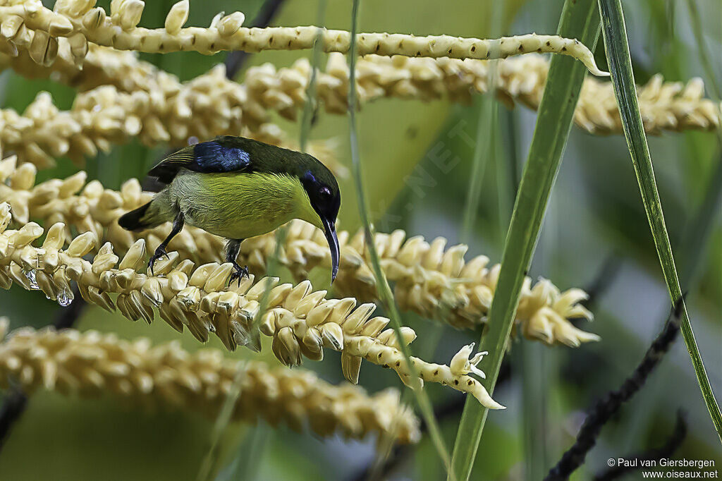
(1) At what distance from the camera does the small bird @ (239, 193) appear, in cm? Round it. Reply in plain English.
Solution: The small bird @ (239, 193) sits 27 centimeters from the camera.
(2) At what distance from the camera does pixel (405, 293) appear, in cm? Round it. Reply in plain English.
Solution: Pixel (405, 293) sits 32 centimeters from the camera.
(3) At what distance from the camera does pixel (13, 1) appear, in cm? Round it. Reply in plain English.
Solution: Pixel (13, 1) sits 26 centimeters from the camera.
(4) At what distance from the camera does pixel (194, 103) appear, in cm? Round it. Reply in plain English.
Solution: Pixel (194, 103) sits 33 centimeters from the camera.
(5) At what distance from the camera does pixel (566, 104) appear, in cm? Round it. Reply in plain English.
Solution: Pixel (566, 104) sits 26 centimeters from the camera.
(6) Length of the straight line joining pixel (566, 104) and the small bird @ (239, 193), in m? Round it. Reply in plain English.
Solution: Pixel (566, 104) and the small bird @ (239, 193) are 0.11 meters apart.
